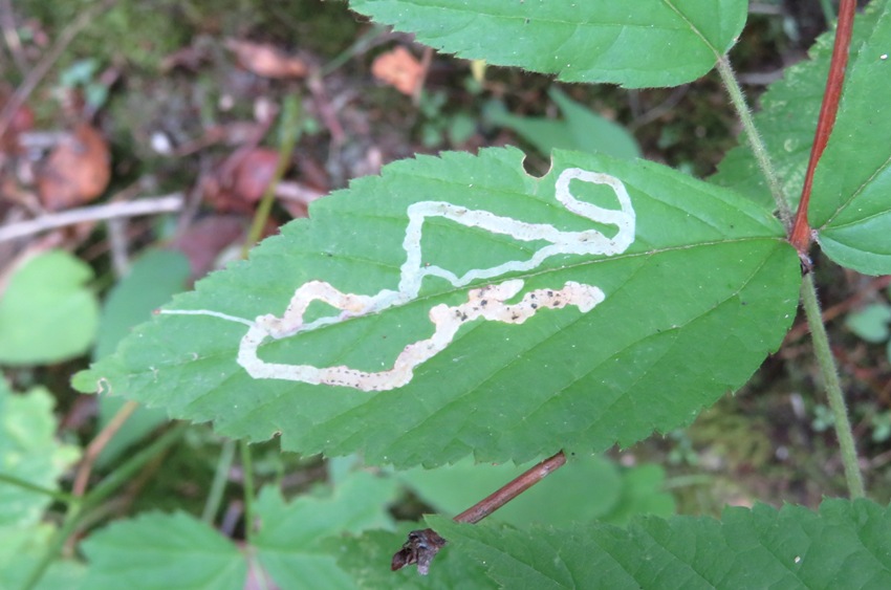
From the image, the width of the green leaf at 472,275 is estimated at 32mm.
In the real world, the longest dimension of the green leaf at 472,275 is about 75mm.
The estimate for the length of the white winding mine at 443,314 is 44mm.
The width of the fallen dead leaf at 74,170 is 13mm.
The fallen dead leaf at 74,170 is at a depth of 180mm.
The longest measurement of the dry stick at 472,516 is around 21mm.
